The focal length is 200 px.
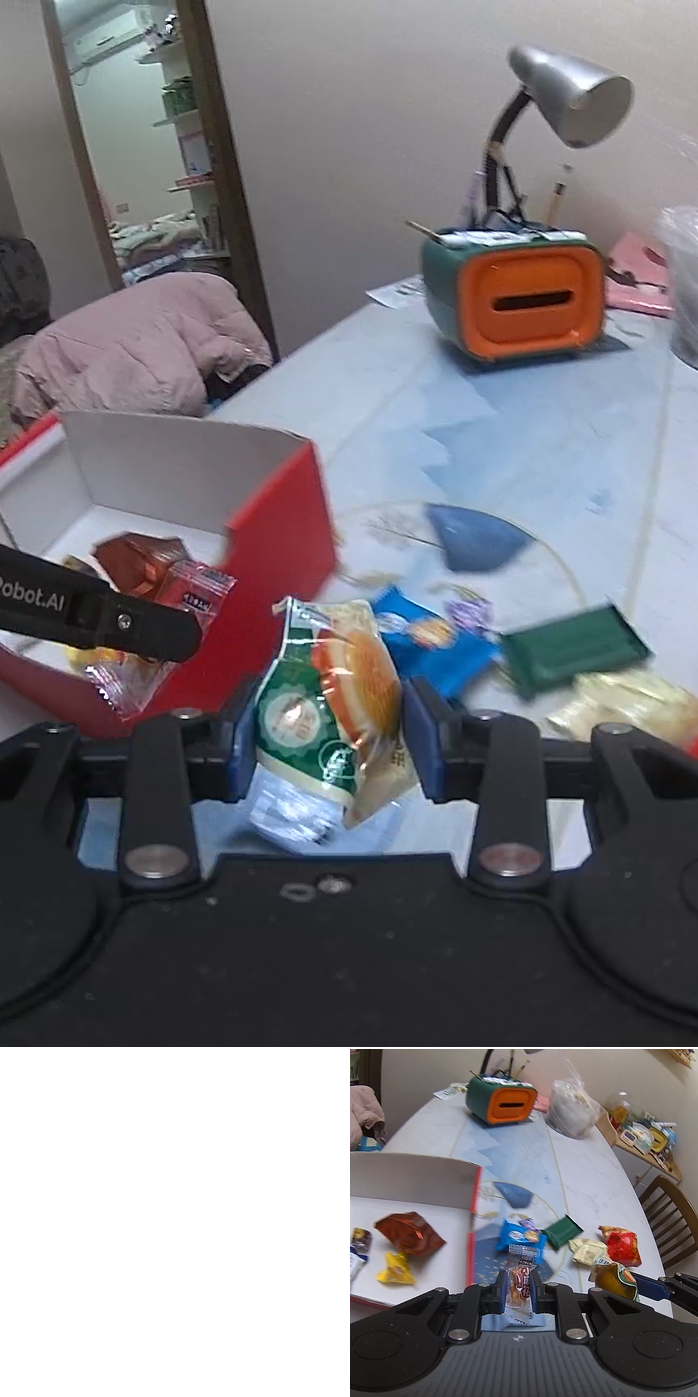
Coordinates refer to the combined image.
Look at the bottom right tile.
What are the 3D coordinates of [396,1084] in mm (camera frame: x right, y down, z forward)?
(-711, -796, 751)

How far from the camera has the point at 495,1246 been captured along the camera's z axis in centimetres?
34.1

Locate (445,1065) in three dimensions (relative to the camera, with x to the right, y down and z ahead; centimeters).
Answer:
(-39.4, -81.6, 73.2)

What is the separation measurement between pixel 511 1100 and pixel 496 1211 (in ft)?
1.235

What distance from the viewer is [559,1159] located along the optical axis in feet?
1.890

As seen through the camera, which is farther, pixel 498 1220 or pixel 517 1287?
pixel 498 1220

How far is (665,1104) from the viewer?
850 mm

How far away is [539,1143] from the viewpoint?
59.5 cm

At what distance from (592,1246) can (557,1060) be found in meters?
0.949

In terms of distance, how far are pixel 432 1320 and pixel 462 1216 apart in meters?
0.300

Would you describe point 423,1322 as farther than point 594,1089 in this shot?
No

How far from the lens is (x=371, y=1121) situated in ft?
2.157

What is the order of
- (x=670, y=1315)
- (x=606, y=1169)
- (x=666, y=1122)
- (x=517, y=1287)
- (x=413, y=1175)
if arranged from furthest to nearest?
(x=666, y=1122) → (x=606, y=1169) → (x=670, y=1315) → (x=413, y=1175) → (x=517, y=1287)

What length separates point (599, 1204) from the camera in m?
0.508

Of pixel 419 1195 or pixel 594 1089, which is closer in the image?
pixel 419 1195

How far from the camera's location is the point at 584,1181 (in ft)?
1.806

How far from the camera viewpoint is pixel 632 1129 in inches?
33.10

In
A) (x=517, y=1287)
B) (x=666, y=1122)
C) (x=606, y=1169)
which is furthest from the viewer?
(x=666, y=1122)

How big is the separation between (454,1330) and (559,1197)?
0.435 metres

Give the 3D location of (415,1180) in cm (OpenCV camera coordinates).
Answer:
(-17.9, -7.3, 29.5)

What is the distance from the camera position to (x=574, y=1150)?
2.129 feet

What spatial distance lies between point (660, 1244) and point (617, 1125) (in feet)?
2.221

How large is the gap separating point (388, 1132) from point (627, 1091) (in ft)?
4.859
